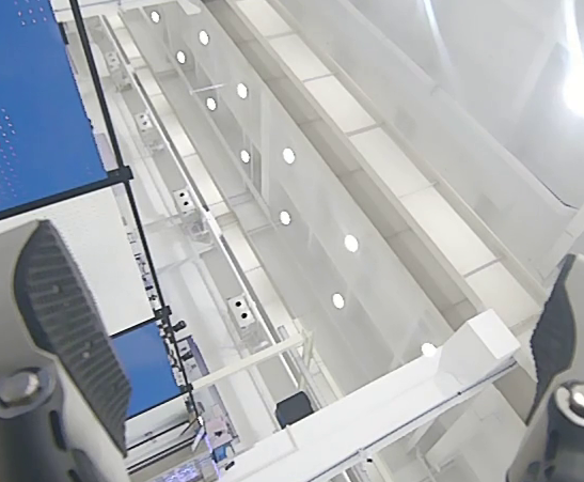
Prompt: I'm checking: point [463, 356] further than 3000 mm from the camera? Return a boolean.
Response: True

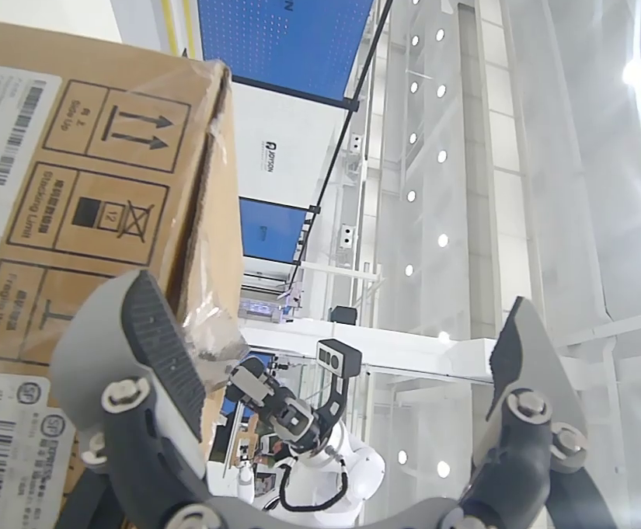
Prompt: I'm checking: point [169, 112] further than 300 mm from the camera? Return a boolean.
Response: False

